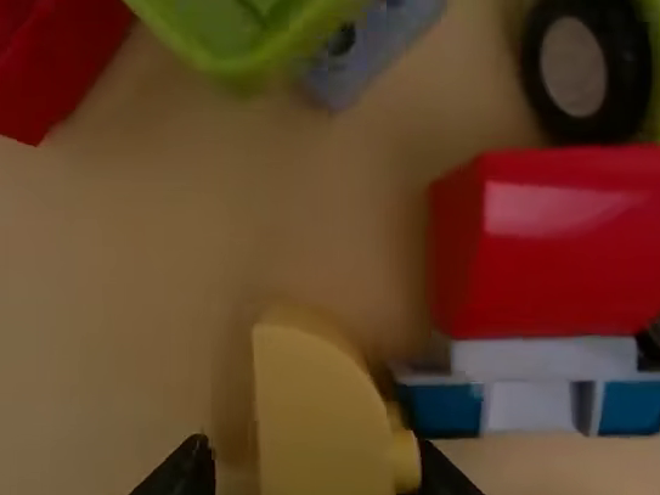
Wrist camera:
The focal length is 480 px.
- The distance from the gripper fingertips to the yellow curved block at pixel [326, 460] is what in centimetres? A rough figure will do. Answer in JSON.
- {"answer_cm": 2}
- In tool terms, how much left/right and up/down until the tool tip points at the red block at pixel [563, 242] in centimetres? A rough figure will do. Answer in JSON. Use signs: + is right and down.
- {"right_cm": 4, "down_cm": -5}
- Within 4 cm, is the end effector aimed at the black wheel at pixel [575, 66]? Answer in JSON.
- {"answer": false}
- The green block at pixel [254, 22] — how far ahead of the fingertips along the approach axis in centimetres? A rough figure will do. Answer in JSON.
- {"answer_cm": 2}
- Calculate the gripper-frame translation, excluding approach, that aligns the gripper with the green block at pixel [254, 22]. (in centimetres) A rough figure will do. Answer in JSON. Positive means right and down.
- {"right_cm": -1, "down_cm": -8}
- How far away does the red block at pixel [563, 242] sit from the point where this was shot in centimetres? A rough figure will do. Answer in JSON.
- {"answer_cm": 7}
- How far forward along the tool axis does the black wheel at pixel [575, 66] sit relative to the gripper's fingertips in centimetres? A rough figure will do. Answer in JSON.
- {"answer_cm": 2}
